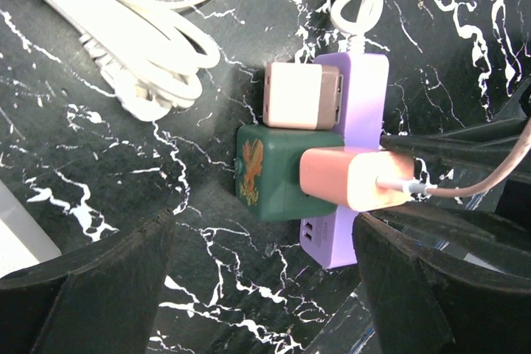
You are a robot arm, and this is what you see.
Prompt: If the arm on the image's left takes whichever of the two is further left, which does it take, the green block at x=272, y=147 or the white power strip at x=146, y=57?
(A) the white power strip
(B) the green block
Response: (A)

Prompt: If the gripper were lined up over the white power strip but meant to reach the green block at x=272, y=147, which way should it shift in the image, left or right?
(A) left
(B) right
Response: (B)

